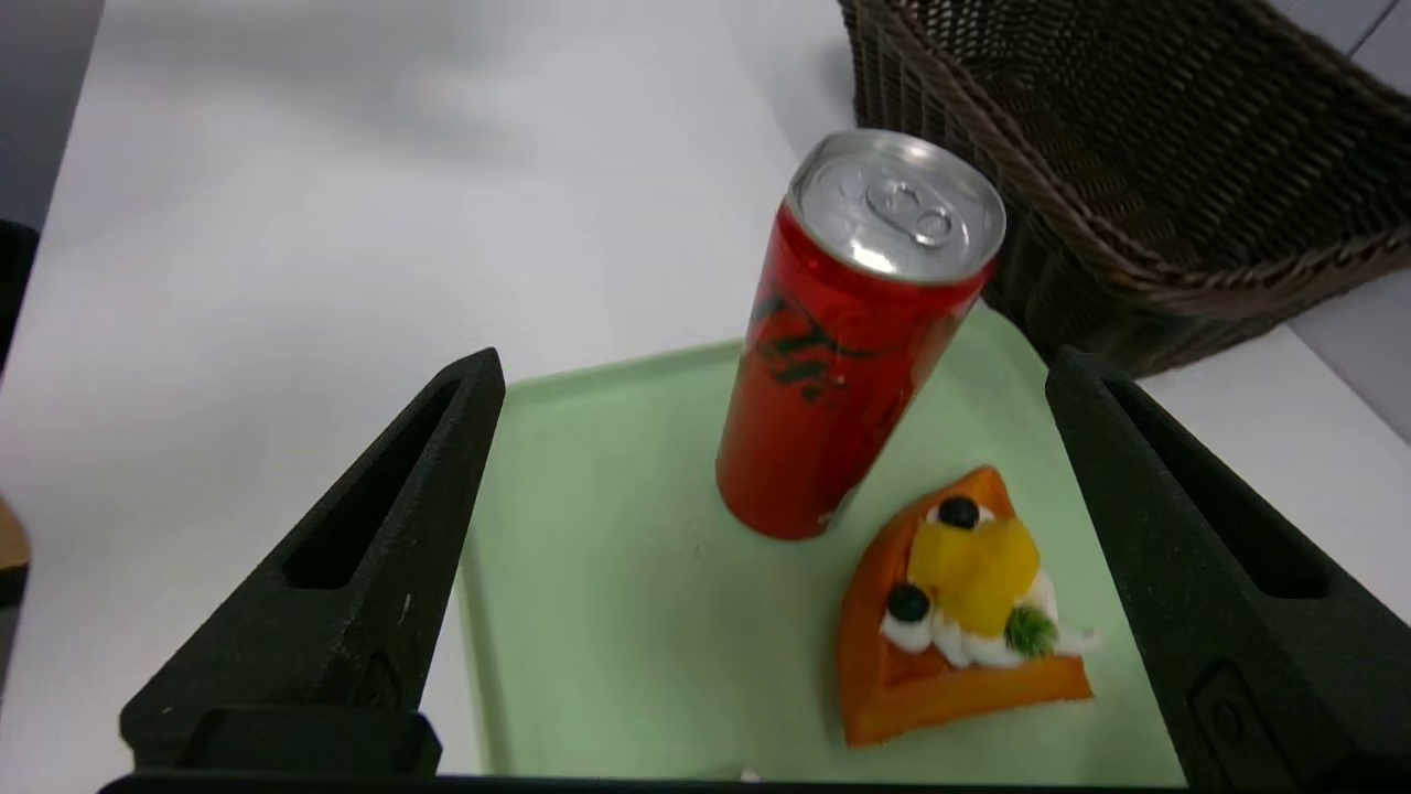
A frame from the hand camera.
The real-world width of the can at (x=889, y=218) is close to 0.05 metres.
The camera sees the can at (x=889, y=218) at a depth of 0.17 metres.
